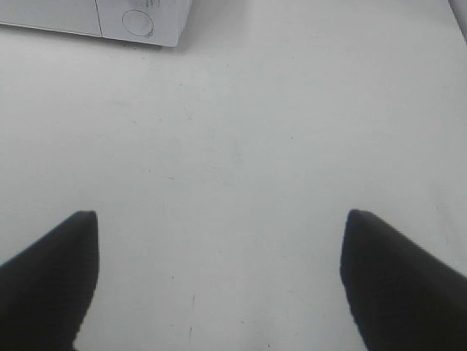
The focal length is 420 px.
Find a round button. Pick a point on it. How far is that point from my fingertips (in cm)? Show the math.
Where the fingertips would meet: pixel (223, 241), depth: about 12.0 cm
Round button: pixel (138, 23), depth: about 49.5 cm
Ahead = object depth - fingertip depth = 49.5 - 12.0 = 37.5 cm
Right of the fingertips: about -9.8 cm
Down from the fingertips: about -15.6 cm
Straight-line distance = sqrt(ahead^2 + right^2 + down^2) = sqrt(37.5^2 + (-9.8)^2 + (-15.6)^2) = 41.8 cm
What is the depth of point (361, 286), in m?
0.109
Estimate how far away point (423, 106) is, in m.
0.511
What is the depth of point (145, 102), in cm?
48.0
